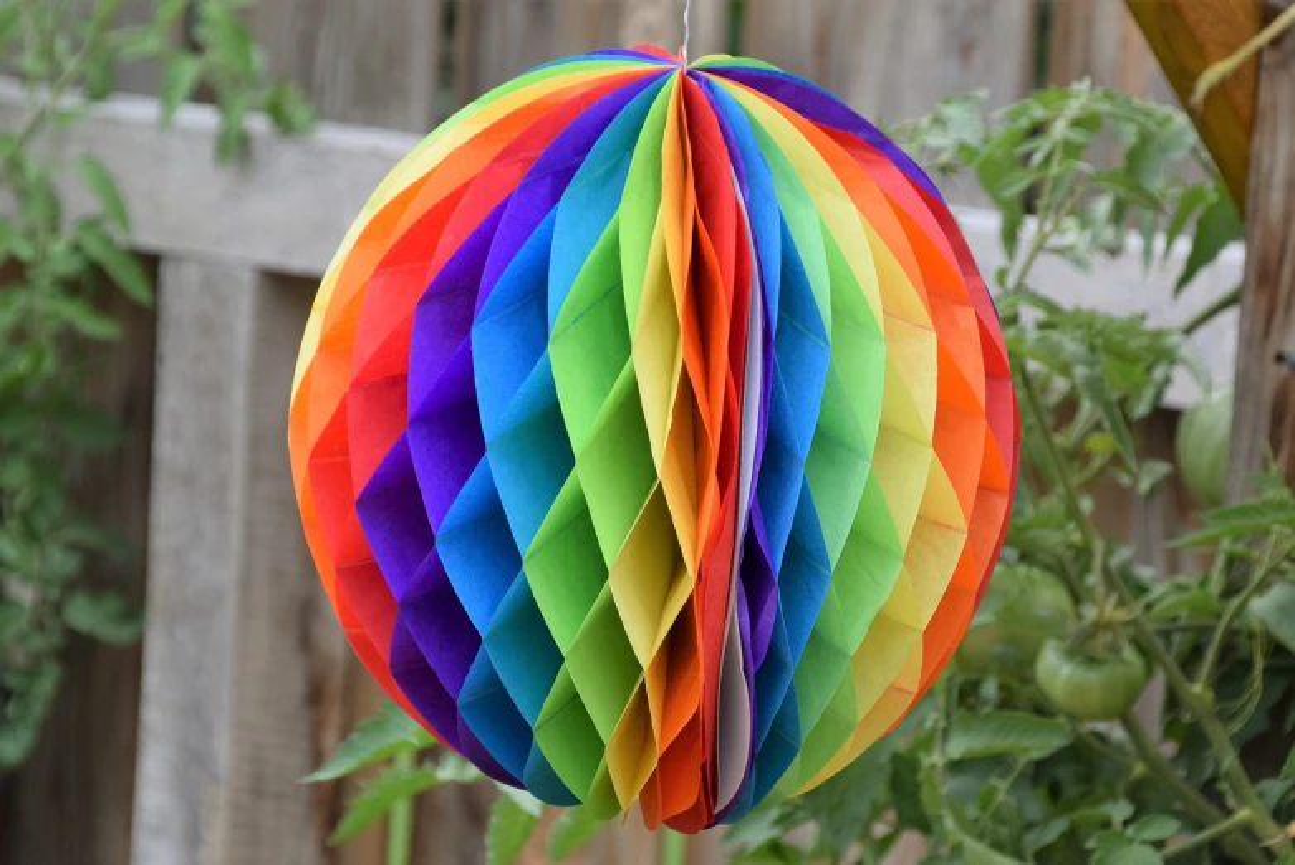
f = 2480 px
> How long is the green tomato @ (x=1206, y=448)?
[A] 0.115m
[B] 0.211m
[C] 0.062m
C
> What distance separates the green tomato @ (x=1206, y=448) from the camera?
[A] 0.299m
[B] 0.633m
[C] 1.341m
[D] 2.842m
C
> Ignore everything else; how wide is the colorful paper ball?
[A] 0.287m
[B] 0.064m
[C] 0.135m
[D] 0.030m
A
